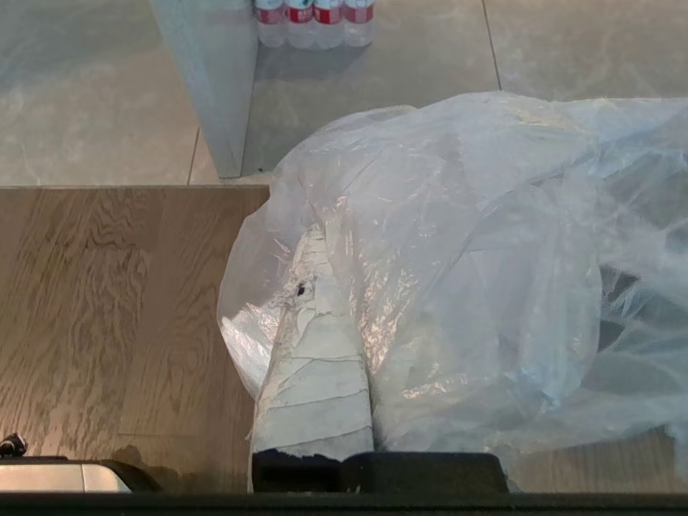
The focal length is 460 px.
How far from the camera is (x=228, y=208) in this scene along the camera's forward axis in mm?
850

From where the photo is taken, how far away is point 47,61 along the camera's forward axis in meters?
1.029

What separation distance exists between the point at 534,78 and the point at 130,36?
932 millimetres

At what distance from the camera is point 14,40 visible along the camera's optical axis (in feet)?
3.490

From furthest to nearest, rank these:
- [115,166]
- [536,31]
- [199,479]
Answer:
[536,31] > [115,166] > [199,479]

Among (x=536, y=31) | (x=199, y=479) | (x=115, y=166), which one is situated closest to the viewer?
(x=199, y=479)

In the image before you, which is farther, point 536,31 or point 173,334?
point 536,31

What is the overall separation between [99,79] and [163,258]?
1.657 feet

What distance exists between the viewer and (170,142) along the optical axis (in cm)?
91.8

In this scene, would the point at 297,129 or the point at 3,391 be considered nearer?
the point at 3,391

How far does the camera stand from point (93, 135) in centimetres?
92.7

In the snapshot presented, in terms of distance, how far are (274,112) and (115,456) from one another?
0.696 m

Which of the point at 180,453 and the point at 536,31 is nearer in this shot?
the point at 180,453

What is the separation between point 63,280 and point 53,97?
0.470 metres

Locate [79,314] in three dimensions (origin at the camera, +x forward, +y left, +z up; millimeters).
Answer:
(751, 452, -96)

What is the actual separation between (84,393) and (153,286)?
200mm

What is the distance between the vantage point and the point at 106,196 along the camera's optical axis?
2.814 feet

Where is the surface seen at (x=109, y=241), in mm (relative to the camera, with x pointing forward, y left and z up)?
(814, 431, 31)

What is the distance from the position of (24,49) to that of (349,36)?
78.2 centimetres

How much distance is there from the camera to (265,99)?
0.974m

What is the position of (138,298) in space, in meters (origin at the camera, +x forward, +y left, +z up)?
(0.765, 0.353, -0.069)

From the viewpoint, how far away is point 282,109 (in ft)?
3.153

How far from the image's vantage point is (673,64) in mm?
1039
